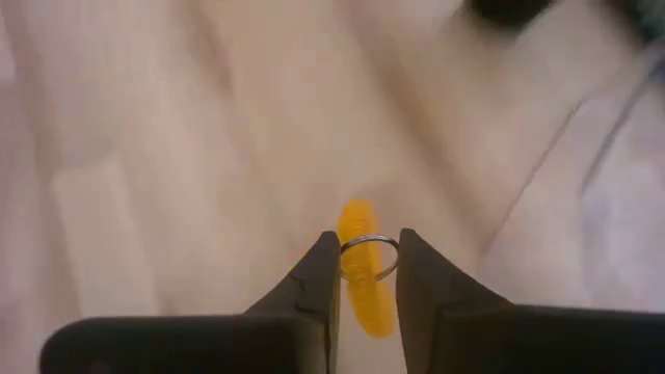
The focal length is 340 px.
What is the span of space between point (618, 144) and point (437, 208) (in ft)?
0.622

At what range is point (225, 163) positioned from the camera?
24.3cm

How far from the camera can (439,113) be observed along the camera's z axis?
0.924 ft

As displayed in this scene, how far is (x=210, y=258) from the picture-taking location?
0.223 m

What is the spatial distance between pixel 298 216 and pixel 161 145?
0.111 m

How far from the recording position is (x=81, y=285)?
20.7 cm

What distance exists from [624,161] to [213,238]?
350 mm

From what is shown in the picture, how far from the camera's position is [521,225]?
0.261 metres

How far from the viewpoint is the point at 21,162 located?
224mm

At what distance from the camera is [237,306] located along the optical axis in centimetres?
21.6

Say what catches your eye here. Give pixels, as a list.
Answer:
- orange coil [363, 272]

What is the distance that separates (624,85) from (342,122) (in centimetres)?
28.3

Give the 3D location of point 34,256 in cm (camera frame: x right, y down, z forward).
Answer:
(-18.4, 4.1, 20.9)

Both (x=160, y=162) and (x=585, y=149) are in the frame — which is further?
(x=585, y=149)

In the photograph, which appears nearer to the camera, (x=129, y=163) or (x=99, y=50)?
(x=129, y=163)

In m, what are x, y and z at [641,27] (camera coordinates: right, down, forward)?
(0.315, -0.164, 0.338)

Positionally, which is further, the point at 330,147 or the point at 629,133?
the point at 629,133

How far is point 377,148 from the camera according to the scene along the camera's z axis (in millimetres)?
264
